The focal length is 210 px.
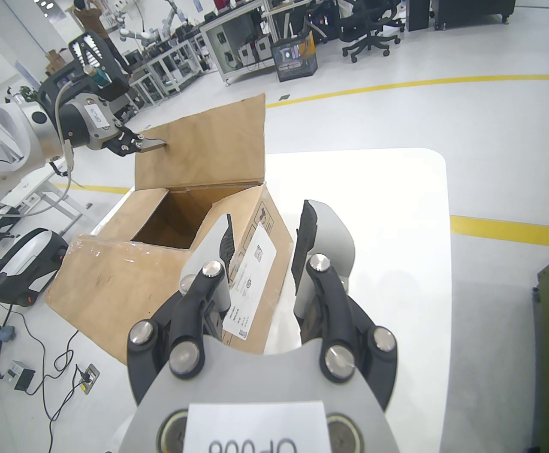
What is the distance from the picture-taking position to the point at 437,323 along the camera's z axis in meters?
0.243

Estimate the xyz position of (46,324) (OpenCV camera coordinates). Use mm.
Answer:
(-1599, 757, 1425)

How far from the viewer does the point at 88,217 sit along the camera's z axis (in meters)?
2.065

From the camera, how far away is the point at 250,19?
2996mm

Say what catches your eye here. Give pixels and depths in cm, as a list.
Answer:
- box (264, 286): 28.0 cm

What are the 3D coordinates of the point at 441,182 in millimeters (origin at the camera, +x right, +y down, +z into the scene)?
(328, -73, 353)

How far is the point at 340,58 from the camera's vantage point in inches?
98.57

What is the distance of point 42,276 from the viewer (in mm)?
1654

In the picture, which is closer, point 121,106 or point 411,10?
point 411,10

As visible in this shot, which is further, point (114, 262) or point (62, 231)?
point (62, 231)

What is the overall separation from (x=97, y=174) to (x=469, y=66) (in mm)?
4558

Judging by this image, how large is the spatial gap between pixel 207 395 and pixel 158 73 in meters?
5.949

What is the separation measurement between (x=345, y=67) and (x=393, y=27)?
1194 millimetres

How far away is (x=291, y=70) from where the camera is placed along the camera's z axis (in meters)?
2.559

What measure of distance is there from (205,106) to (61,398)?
3513 mm

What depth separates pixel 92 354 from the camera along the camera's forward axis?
44.67 inches

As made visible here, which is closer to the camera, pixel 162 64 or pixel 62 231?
pixel 62 231

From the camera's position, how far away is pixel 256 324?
0.266 metres
